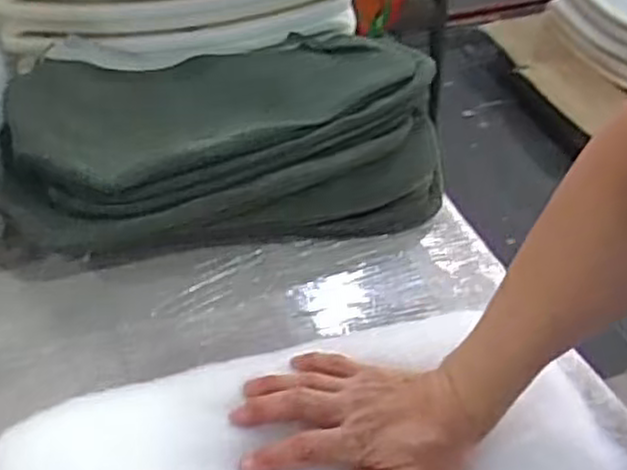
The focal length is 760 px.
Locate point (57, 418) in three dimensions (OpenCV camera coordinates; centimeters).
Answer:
(-19.3, 13.8, 57.9)

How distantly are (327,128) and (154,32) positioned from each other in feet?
1.014

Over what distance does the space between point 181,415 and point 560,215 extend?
1.058ft

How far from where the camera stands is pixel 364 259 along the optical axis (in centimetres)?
80.5

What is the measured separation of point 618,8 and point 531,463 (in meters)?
2.025

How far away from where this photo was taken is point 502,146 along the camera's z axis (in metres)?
2.167

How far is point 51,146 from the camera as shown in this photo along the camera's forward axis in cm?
76.8

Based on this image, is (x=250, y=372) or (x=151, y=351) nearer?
(x=250, y=372)

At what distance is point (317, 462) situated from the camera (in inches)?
22.28

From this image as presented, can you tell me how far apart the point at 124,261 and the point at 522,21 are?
73.66 inches

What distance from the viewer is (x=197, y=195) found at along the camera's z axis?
2.458 feet

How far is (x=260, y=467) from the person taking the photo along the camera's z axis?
0.568 meters

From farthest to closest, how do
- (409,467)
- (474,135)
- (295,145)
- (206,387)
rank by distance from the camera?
(474,135)
(295,145)
(206,387)
(409,467)

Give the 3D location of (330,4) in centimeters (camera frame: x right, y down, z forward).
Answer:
(2.3, -31.0, 100.0)

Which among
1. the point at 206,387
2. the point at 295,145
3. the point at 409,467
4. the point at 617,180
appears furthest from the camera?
the point at 295,145

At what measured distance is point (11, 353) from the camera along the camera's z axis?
69.8 cm

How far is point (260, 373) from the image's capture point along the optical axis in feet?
2.105

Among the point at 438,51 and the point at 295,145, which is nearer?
the point at 295,145

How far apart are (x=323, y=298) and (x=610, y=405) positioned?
281 mm

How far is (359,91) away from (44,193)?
0.356 metres

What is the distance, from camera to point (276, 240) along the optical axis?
2.661 ft

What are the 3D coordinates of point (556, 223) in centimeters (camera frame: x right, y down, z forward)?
(16.9, -0.8, 53.1)
